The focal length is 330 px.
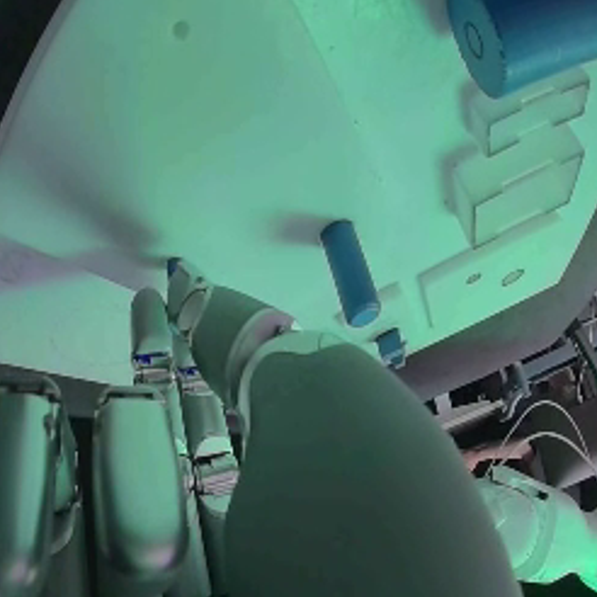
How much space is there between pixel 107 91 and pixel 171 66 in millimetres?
19

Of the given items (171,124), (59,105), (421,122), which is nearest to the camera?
(59,105)

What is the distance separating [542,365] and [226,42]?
162.3cm

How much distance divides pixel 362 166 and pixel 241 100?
5.9 cm

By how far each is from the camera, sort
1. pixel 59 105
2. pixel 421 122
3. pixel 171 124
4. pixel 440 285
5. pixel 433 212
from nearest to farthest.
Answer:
pixel 59 105 < pixel 171 124 < pixel 421 122 < pixel 433 212 < pixel 440 285

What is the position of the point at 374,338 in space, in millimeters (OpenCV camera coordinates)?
(66, 26, 281)

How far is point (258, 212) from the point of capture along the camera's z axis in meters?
0.14

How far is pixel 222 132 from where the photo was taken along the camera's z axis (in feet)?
0.36

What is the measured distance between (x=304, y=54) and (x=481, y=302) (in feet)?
0.88

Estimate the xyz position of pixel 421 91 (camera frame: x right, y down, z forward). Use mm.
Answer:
(47, -67, 119)

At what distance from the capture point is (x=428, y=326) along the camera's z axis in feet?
1.01

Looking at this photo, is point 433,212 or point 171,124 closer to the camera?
point 171,124

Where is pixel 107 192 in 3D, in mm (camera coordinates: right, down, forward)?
(-67, -34, 107)

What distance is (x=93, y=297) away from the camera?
153 mm

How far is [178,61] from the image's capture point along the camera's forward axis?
86 millimetres

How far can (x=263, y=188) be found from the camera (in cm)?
13.4

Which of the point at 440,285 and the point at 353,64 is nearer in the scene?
the point at 353,64

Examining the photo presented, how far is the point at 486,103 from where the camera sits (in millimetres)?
123

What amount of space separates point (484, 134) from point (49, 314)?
0.729 ft

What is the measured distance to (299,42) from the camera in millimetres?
96

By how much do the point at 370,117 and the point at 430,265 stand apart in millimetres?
124

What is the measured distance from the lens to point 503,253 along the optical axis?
0.718ft

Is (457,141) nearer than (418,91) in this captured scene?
No
